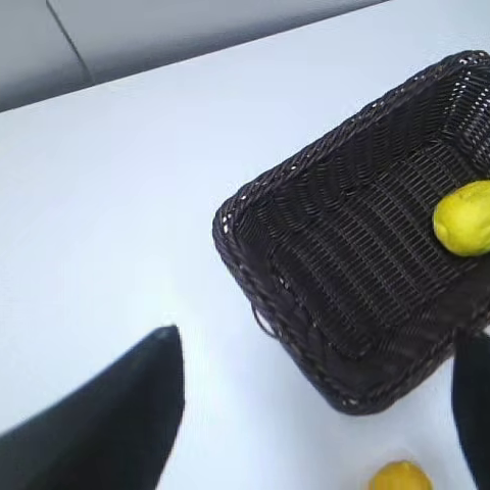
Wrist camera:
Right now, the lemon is 38.0cm from the gripper tips.
